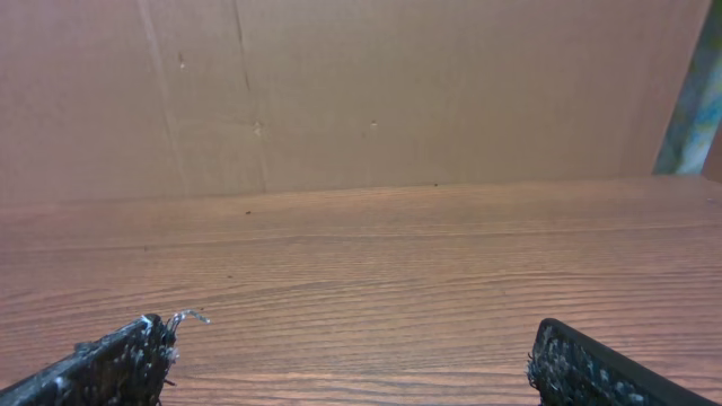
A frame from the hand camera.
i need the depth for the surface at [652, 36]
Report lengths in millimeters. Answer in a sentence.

Relative to the camera, the surface at [652, 36] sits at a depth of 531 mm.

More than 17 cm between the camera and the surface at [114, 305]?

yes

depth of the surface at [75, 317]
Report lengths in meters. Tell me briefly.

The depth of the surface at [75, 317] is 0.382 m.

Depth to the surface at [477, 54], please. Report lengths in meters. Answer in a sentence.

The distance between the lens and the surface at [477, 54] is 0.548 m.

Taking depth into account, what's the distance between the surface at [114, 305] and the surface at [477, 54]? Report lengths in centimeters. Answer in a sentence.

In the real scene, the surface at [114, 305] and the surface at [477, 54] are separated by 57.7 cm, point to point.

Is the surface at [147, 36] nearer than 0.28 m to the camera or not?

no

